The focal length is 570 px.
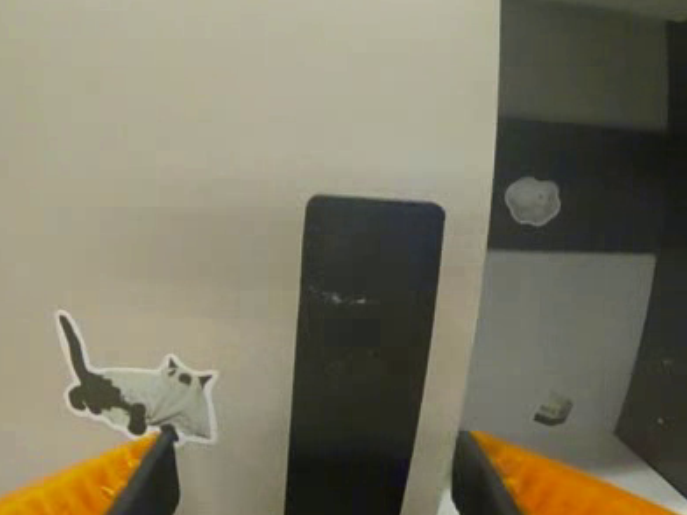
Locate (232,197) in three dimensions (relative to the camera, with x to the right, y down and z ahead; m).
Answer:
(-0.031, -0.019, 0.154)

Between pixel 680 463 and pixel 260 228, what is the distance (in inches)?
17.20

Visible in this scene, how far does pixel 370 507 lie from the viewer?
0.463 ft

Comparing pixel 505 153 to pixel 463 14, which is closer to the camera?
pixel 463 14

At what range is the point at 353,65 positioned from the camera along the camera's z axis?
0.147 m

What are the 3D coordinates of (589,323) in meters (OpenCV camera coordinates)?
(0.231, 0.077, 0.492)

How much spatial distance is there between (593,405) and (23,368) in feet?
1.665

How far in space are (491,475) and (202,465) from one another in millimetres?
95

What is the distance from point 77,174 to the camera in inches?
5.99

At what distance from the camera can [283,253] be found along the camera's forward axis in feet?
0.517

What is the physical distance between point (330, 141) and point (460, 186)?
0.128 ft

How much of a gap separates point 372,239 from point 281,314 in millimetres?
51

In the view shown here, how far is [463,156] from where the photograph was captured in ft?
0.496

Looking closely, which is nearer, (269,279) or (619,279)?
(269,279)

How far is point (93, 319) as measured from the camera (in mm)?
162

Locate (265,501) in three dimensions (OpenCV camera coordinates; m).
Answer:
(-0.025, 0.097, 0.176)

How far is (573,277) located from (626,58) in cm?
23.4

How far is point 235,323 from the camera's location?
162 mm

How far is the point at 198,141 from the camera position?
151 mm

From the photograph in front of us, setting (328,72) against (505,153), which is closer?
(328,72)

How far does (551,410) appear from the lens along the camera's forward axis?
1.675 ft
